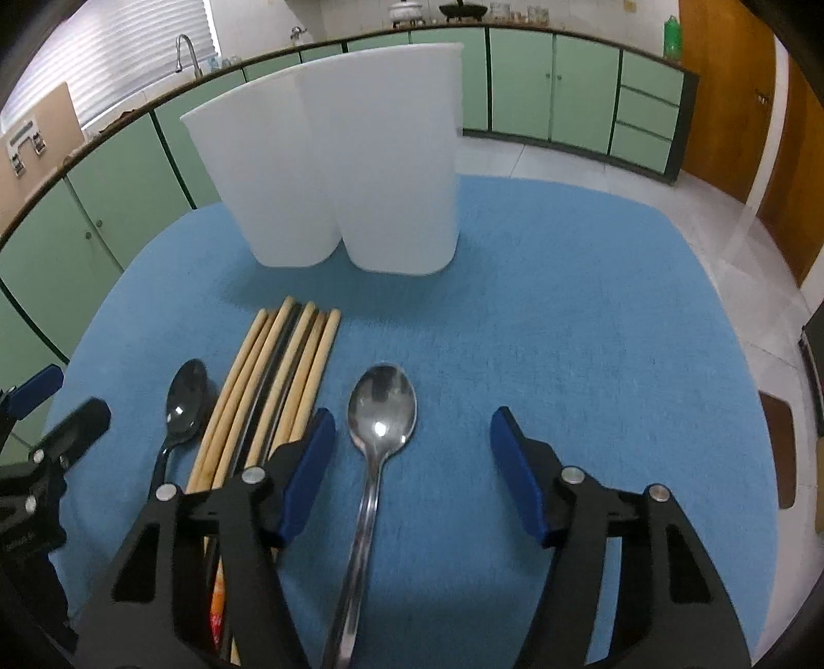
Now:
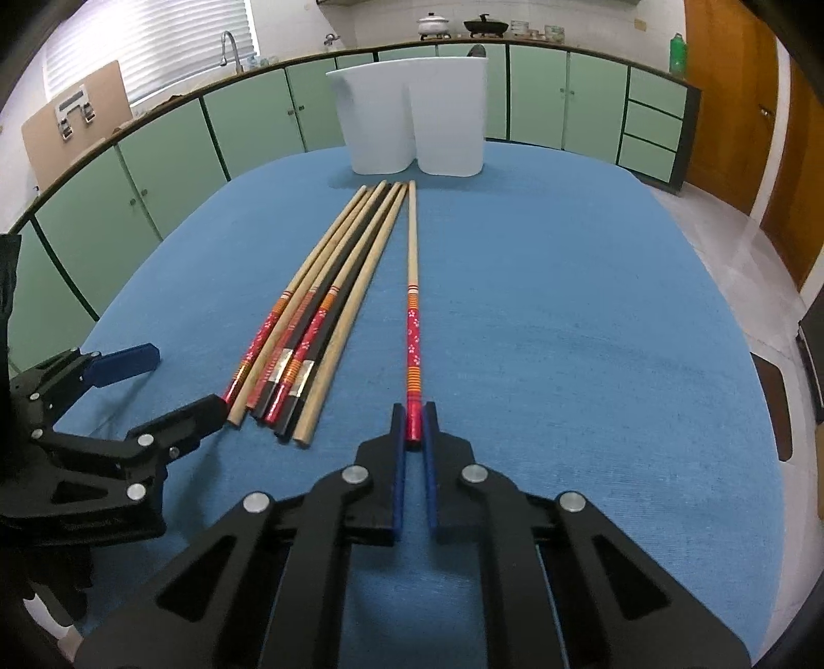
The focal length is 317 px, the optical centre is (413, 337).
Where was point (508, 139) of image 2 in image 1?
[489, 131]
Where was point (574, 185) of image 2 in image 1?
[607, 272]
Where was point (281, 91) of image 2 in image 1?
hidden
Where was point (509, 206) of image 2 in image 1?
[503, 363]
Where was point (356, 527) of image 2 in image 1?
on the gripper
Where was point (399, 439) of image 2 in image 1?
on the gripper
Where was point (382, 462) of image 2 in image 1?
on the gripper
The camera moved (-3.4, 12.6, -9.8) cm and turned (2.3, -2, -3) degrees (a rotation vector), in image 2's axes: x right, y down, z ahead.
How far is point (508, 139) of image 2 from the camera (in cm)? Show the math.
Match in image 1: (489, 131)
Lens distortion: too large to triangulate
Depth: about 169.9 cm
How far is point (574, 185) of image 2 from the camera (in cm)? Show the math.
Match in image 1: (607, 272)
Lens distortion: too large to triangulate
Depth: about 26.1 cm
